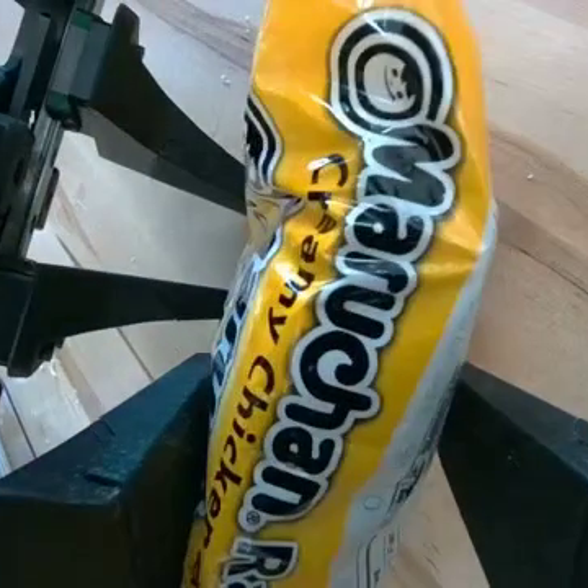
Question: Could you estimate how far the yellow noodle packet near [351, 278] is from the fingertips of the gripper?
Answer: 4.6cm

